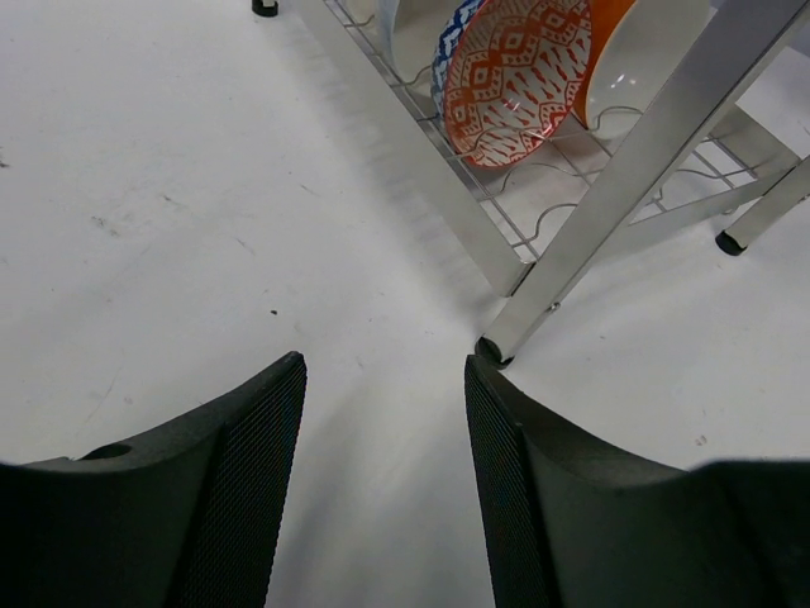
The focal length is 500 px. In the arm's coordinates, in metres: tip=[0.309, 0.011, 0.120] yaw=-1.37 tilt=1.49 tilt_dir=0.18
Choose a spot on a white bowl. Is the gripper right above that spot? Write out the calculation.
White bowl: at (656, 32)
Spot straight below the gripper: (341, 473)
Gap right in the image ≈ 0.203 m
Gap up in the image ≈ 0.315 m
Image right, in the arm's axes = (cos(yaw), sin(yaw)) = (cos(-1.37), sin(-1.37)) = (0.199, -0.980)
Image up, in the arm's axes = (-sin(yaw), cos(yaw)) = (0.980, 0.199)
Move = gap right × image right + gap up × image up = 0.203 × (0.199, -0.980) + 0.315 × (0.980, 0.199) = (0.349, -0.136) m
New position = tip + move = (0.309, 0.011) + (0.349, -0.136) = (0.658, -0.125) m
Distance to move = √(0.349² + (-0.136)²) = 0.375 m
Lined up (within 0.02 m)? 0.375 ≥ 0.02, so no
